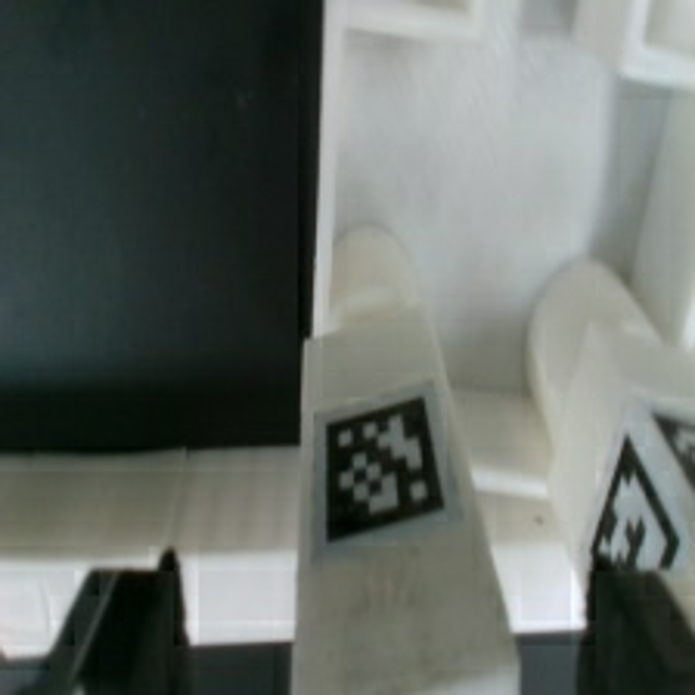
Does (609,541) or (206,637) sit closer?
(609,541)

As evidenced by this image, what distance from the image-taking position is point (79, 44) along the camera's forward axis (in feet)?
0.44

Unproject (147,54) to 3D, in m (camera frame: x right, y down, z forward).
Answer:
(-0.056, -0.044, 0.134)

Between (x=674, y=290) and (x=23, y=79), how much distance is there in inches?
7.33

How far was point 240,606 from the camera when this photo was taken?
14.9 centimetres

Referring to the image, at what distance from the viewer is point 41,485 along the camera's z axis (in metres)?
0.16

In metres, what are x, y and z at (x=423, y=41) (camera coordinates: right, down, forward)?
(0.019, -0.046, 0.134)

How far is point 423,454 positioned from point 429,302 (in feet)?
0.22

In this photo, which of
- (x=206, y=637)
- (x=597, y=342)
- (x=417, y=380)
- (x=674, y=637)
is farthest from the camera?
(x=206, y=637)

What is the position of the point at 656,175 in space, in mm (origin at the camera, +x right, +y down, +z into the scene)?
(91, -28, 147)

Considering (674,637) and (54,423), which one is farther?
(54,423)

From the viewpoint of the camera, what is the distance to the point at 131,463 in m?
0.17

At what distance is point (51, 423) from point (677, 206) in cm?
19.8

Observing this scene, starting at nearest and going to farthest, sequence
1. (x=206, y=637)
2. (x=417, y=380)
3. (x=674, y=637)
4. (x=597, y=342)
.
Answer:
(x=674, y=637) → (x=417, y=380) → (x=597, y=342) → (x=206, y=637)

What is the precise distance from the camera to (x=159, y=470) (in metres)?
0.16

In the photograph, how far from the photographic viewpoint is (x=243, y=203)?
0.481ft

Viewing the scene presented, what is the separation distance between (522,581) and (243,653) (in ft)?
0.36

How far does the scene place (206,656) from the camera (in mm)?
197

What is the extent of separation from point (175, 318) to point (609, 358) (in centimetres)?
12.5

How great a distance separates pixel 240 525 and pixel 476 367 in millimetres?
81

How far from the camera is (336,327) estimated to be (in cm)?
12.6

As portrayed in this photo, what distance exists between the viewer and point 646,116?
143 millimetres

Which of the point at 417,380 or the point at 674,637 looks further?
the point at 417,380
